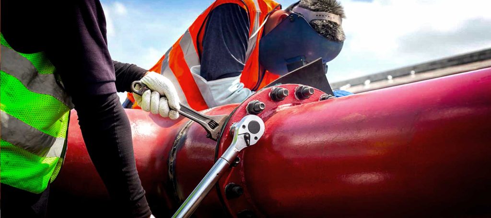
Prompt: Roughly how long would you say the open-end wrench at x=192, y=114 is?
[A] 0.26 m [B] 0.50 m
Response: A

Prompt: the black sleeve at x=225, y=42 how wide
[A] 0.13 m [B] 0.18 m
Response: B

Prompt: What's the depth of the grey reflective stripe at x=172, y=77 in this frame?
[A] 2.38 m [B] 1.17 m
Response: A

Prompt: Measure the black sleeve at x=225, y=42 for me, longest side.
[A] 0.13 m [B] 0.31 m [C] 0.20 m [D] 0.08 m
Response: B

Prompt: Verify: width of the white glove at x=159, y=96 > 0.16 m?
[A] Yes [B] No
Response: B

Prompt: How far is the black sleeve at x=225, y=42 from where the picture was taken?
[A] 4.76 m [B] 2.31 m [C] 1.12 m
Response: B

